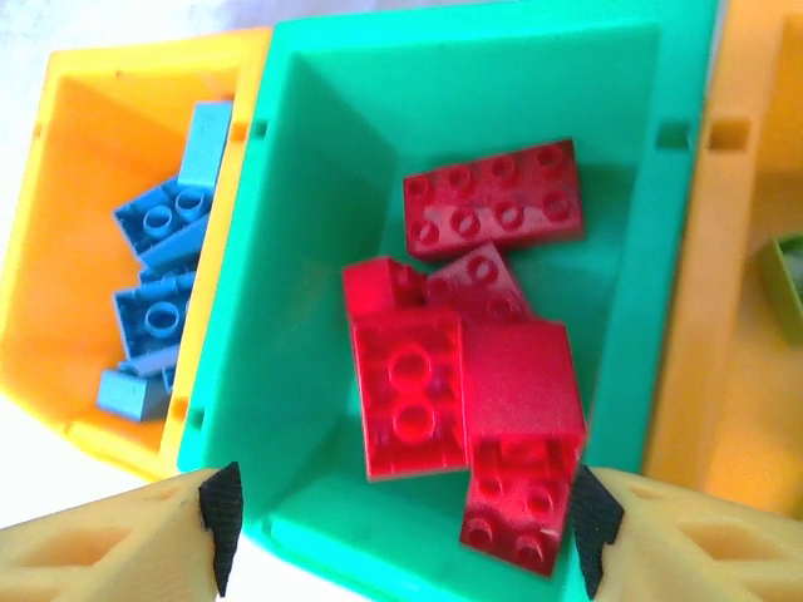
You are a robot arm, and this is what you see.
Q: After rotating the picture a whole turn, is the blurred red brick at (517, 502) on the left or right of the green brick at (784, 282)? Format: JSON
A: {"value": "left"}
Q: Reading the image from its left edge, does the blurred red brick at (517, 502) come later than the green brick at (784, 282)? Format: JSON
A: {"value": "no"}
